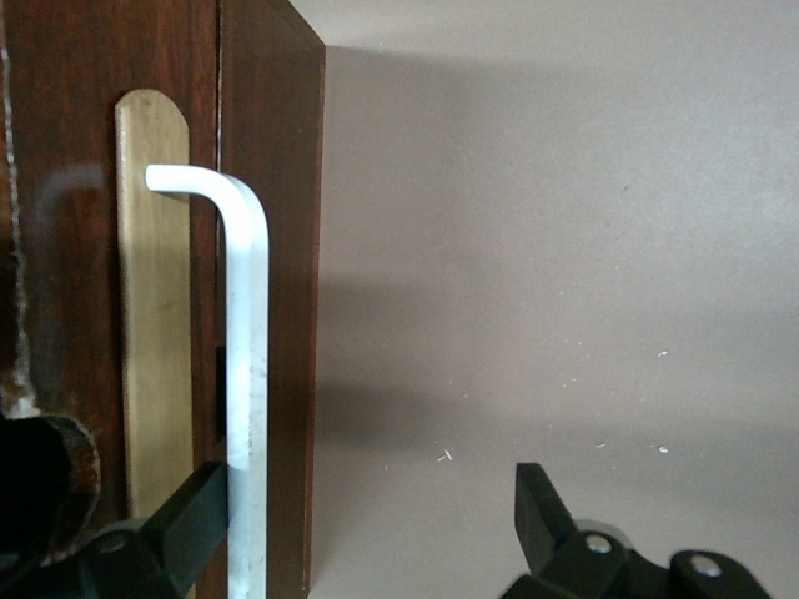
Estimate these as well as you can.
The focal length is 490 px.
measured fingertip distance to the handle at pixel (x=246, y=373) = 6.0 cm
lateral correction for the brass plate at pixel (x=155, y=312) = left
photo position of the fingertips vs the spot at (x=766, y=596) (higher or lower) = higher
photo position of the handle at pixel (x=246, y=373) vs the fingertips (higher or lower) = higher
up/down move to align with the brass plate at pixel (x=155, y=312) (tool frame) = up 6.1 cm
